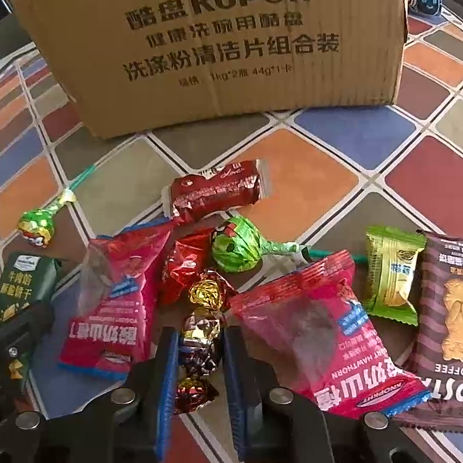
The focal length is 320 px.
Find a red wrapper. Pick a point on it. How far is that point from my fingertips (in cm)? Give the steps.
Where the fingertips would meet: at (202, 337), depth ≈ 12.9 cm
Red wrapper: at (237, 185), depth ≈ 15.7 cm
Ahead = object depth - fingertip depth = 15.7 - 12.9 = 2.8 cm
Right of the fingertips ≈ 1.7 cm
Down from the fingertips ≈ -6.9 cm
Distance = sqrt(ahead^2 + right^2 + down^2) = sqrt(2.8^2 + 1.7^2 + (-6.9)^2) = 7.6 cm
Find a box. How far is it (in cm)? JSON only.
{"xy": [202, 9], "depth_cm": 13.4}
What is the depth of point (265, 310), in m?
0.118
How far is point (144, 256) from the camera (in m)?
0.150
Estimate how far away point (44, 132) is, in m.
0.285
